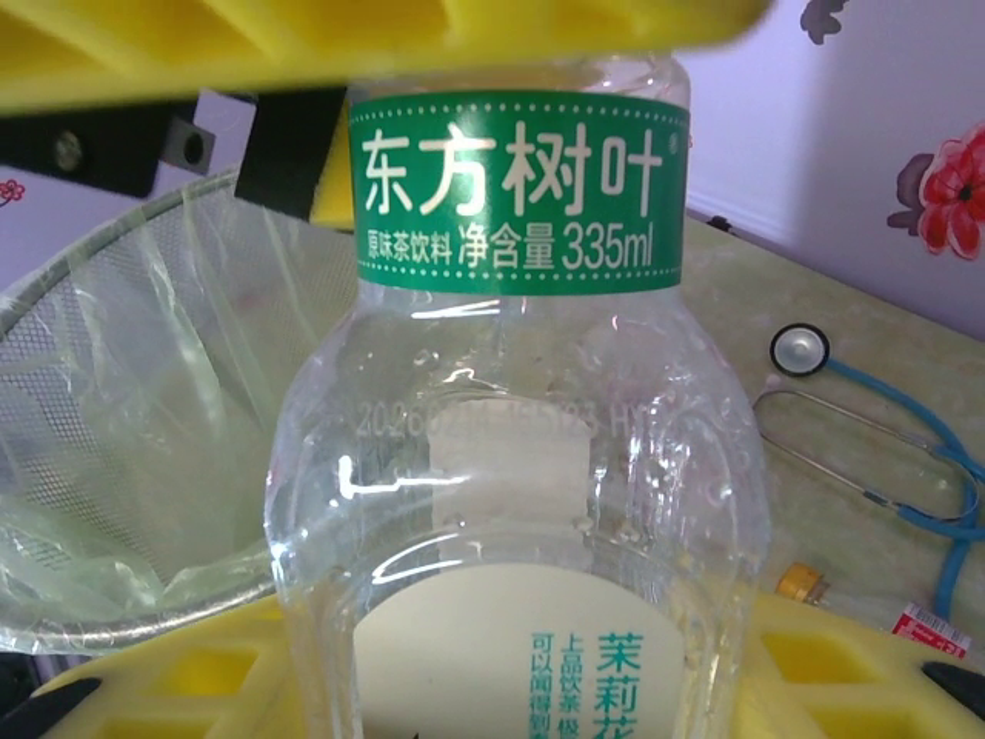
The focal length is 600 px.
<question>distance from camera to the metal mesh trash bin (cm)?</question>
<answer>34.8 centimeters</answer>
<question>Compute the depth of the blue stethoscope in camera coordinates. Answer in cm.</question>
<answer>50.7 centimeters</answer>
